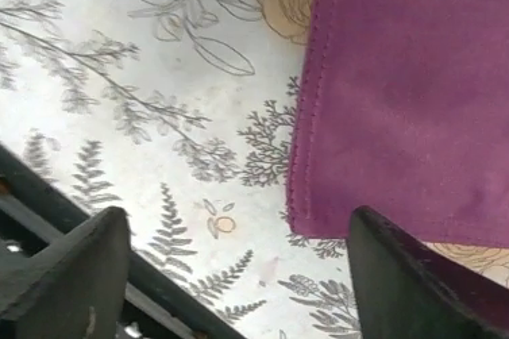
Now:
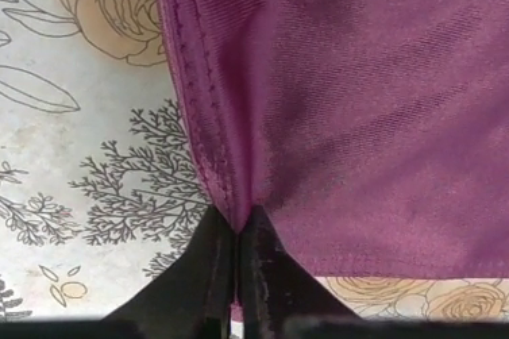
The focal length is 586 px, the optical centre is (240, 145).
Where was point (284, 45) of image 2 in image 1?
[401, 34]
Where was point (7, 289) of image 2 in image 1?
[177, 217]
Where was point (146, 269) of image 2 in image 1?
[282, 212]
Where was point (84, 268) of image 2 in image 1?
[236, 205]
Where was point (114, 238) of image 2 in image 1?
[262, 181]
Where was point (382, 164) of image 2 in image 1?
[473, 134]
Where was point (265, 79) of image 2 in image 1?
[386, 59]
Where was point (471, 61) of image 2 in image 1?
out of view
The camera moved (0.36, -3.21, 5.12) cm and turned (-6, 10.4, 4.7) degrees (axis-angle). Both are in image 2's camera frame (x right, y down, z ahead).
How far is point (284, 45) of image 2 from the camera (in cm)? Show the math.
Match in image 1: (401, 34)
Lens distortion: small
With the camera's turn undone = (401, 34) rotated by (6, -10.4, -4.7) degrees = (282, -35)
Shift in y = -35 - 45 = -80 px
Pixels from centre = -35 - 145 = -180 px
Depth = (focal length * move down - pixels from centre * move ahead) / shift = (586 * (-3.21) - (-180) * 5.12) / (-80) = (-1881.06 - (-921.6)) / (-80) = -959.46 / (-80) = 12.0 cm
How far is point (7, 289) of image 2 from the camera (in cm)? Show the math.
Match in image 1: (177, 217)
Lens distortion: small
With the camera's turn undone = (177, 217) rotated by (6, -10.4, -4.7) degrees = (71, 166)
Shift in y = 166 - 289 = -123 px
Pixels from centre = 166 - 145 = 21 px
Depth = (focal length * move down - pixels from centre * move ahead) / shift = (586 * (-3.21) - 21 * 5.12) / (-123) = (-1881.06 - 107.52) / (-123) = -1988.58 / (-123) = 16.2 cm
